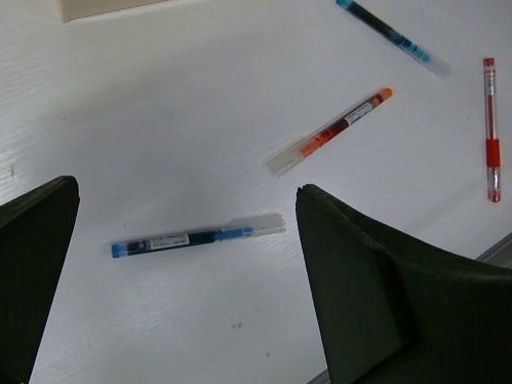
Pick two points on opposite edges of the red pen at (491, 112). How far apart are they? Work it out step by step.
Real span ≈ 14.9 cm
Edge pixels: (490, 59), (494, 202)
Apparent span = √((494 − 490)² + (202 − 59)²) = 143 px
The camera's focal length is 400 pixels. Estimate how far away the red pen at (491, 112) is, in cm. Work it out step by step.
Depth = focal length × real span ÷ apparent span = 400 × 14.9 ÷ 143 = 41.7 cm
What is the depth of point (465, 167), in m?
0.41
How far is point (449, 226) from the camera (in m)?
0.40
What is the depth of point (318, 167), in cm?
35.2
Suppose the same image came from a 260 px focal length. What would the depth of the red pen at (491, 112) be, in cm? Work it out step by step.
Depth = focal length × real span ÷ apparent span = 260 × 14.9 ÷ 143 = 27.1 cm
